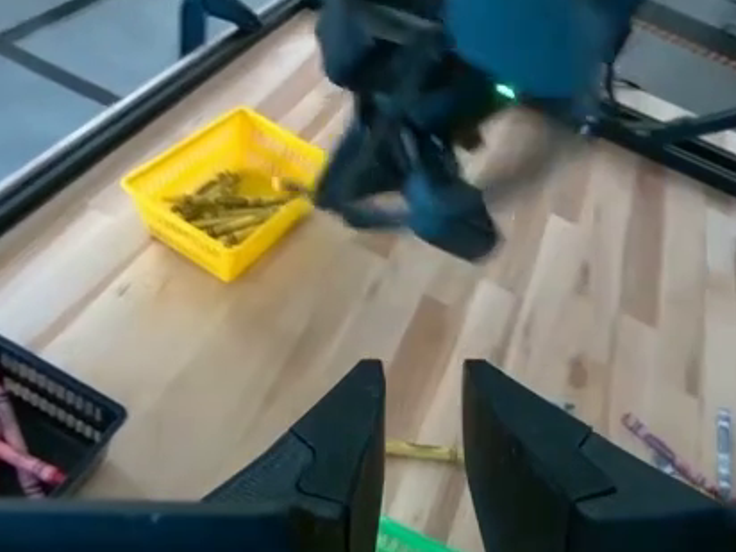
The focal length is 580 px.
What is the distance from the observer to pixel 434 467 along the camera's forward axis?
1.373 ft

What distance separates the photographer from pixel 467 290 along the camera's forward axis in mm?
539

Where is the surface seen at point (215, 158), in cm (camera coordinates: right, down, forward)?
(-14.0, -10.8, 53.4)

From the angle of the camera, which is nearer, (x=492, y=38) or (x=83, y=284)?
(x=492, y=38)

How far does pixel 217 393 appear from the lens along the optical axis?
417mm

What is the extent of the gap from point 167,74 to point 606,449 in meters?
0.646

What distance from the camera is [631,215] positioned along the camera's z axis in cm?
67.4

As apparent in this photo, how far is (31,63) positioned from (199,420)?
2058 mm

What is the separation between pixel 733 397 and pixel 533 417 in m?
0.556

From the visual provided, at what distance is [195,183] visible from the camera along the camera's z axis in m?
0.524

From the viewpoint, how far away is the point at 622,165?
2.426ft

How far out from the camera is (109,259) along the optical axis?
46.9cm

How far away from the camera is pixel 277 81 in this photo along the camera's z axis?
0.685 m

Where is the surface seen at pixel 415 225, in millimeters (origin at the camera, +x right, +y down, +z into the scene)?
(23, -24, 277)

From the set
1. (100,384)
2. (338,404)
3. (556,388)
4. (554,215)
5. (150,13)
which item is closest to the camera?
(338,404)

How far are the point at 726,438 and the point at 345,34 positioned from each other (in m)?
0.467

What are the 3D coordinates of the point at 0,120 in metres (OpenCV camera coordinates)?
(-1.118, -0.473, 1.769)

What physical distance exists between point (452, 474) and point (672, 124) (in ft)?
1.901

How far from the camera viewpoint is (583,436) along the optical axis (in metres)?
0.072

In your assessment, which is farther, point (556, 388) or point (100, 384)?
point (556, 388)

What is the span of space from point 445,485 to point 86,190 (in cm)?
39.1

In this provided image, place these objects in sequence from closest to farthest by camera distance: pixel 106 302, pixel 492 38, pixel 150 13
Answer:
pixel 492 38 < pixel 106 302 < pixel 150 13

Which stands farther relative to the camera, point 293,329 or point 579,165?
point 579,165
